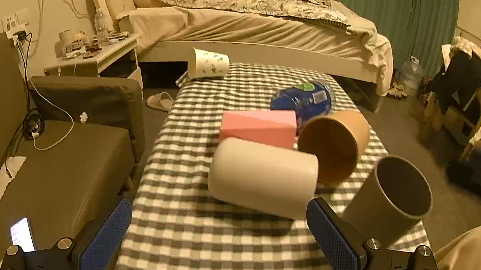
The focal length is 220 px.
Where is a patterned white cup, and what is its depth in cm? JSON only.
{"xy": [208, 63], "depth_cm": 43.4}
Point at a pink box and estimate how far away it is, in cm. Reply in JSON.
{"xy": [257, 124], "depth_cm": 25.9}
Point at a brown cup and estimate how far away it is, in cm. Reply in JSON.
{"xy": [332, 145], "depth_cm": 28.1}
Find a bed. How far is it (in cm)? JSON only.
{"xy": [261, 28], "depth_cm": 113.9}
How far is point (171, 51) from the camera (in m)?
1.252
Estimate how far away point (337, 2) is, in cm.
159.4
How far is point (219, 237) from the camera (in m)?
0.198
